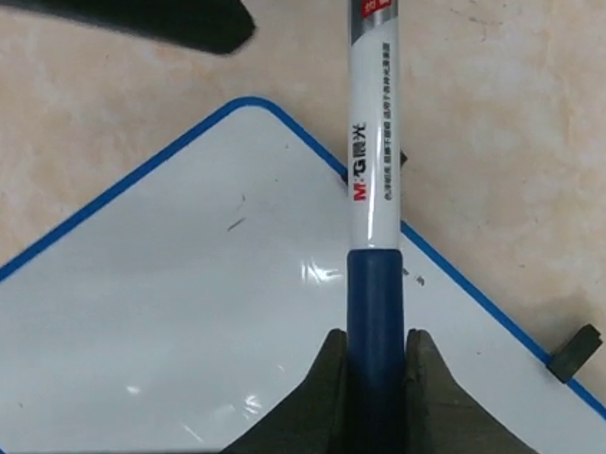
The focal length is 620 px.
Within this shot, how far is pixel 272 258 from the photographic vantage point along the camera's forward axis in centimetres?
31.2

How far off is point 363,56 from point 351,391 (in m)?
0.064

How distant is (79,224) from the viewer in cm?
30.4

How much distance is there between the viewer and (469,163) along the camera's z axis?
1.097ft

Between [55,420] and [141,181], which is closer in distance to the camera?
[55,420]

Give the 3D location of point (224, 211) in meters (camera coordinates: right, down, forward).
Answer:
(-0.038, -0.007, 0.319)

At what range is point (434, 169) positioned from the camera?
344mm

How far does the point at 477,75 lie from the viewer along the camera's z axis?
32.3cm

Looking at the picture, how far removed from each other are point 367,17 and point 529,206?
0.232 metres

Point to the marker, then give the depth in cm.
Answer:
[378,165], 12.0 cm

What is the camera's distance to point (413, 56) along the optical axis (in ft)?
1.103

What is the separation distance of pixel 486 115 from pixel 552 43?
48mm

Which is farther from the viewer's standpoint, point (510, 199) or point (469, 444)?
point (510, 199)

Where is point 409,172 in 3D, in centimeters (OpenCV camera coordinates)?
(6.1, -3.1, 35.0)

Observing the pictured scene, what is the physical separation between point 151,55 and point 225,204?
0.140m

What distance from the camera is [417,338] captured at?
132mm

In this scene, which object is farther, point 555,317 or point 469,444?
point 555,317

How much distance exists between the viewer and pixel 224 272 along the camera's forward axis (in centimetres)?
30.5
